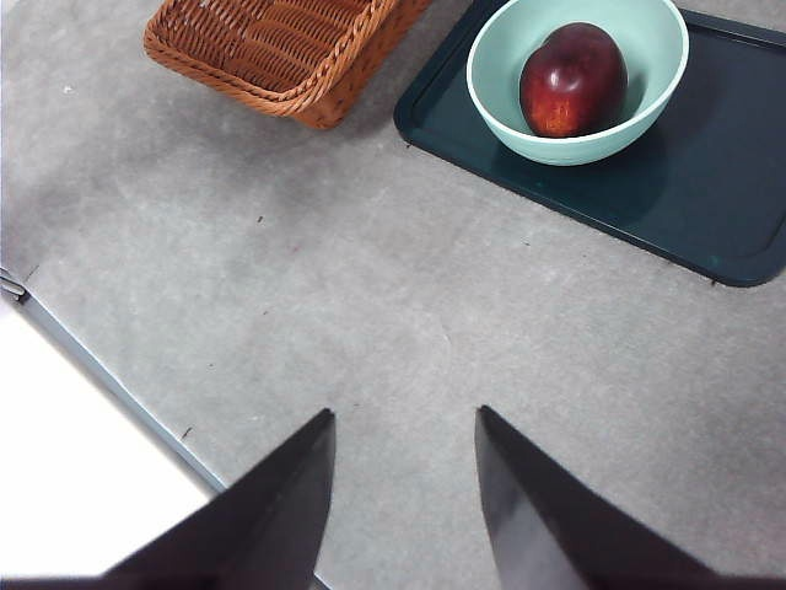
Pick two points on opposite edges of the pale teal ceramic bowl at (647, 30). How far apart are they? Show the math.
Physical span ≈ 11.2 cm
Opposite edges: (468, 82), (678, 82)
Span in pixels = 678 - 468 = 210 px
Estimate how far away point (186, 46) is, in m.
0.457
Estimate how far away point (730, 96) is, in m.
0.337
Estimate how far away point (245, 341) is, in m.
0.374
